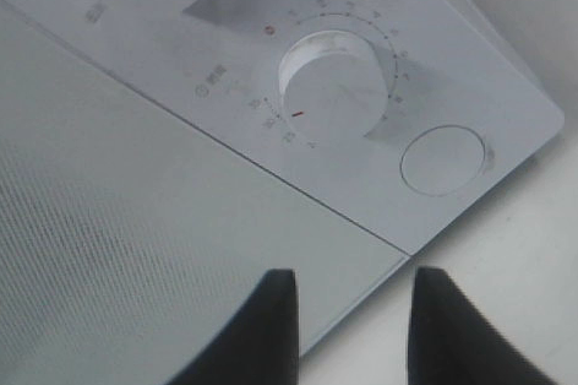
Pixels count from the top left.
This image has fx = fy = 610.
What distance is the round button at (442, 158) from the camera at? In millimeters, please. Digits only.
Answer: 248
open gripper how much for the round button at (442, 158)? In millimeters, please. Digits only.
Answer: 35
